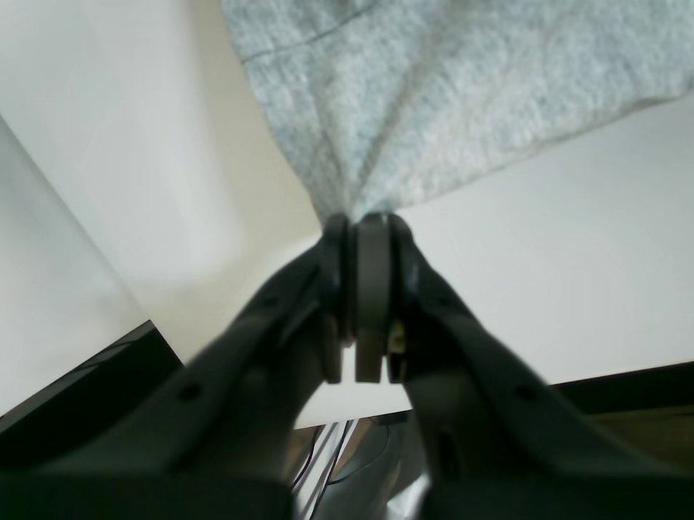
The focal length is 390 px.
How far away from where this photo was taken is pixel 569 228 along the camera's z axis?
7.25 inches

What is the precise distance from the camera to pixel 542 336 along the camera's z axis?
0.699 ft

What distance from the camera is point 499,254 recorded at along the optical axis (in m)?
0.206

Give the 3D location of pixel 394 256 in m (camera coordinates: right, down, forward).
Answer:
(0.012, -0.001, 0.095)

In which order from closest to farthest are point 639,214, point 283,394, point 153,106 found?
point 283,394 < point 639,214 < point 153,106

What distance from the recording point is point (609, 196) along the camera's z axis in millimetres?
170

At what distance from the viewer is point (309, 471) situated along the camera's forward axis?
59.3cm

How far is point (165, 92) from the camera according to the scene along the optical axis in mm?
255

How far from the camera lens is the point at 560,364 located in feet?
0.706

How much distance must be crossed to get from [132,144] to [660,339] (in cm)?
34.1

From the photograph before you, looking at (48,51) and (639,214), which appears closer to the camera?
(639,214)

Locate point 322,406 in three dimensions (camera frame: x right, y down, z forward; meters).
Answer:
(-0.019, 0.118, 0.315)

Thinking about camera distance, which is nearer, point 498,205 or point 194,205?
point 498,205

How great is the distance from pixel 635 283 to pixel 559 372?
0.217 ft

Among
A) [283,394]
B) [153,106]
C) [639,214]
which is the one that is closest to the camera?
[283,394]

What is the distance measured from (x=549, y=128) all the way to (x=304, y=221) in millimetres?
152

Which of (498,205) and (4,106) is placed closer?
(498,205)

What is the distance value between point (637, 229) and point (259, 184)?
20.8 centimetres

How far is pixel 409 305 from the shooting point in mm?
91

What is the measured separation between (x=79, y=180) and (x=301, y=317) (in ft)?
1.018

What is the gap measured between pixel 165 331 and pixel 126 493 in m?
0.331

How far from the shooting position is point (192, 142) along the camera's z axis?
262 mm

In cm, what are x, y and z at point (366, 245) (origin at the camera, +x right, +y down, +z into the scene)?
(0.5, -0.3, 9.5)
